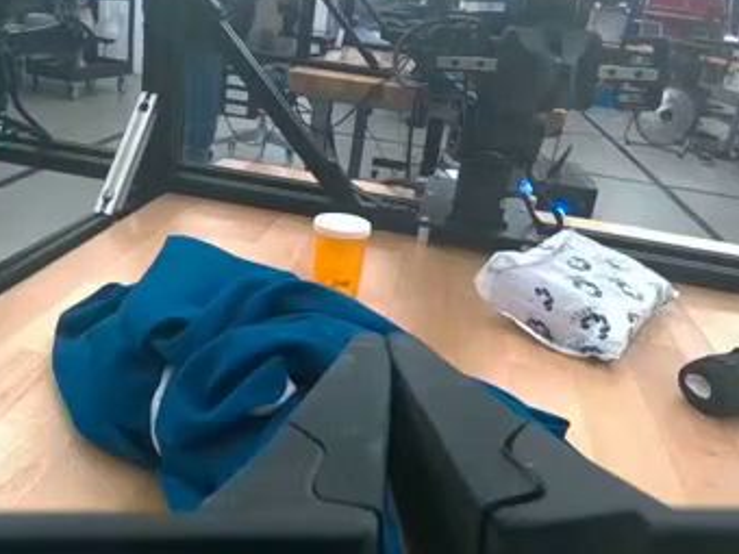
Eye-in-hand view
How far forward until the jaws are level with the dark-blue cloth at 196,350 (inches)? Just the number.
Answer:
7.3
Find the left/right offset of the dark-blue cloth relative to the tips of the gripper. (in inches)
Answer:
2.6 left
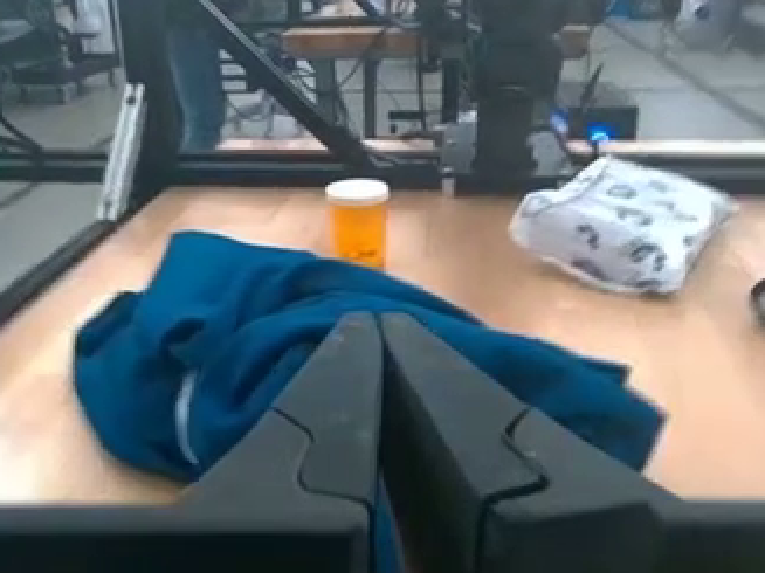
How far forward until the jaws are level with the dark-blue cloth at 225,323 (inches)? Just the number.
Answer:
8.4
Find the left/right offset of the dark-blue cloth at 225,323 relative to the tips of the gripper. (in inches)
Answer:
1.9 left
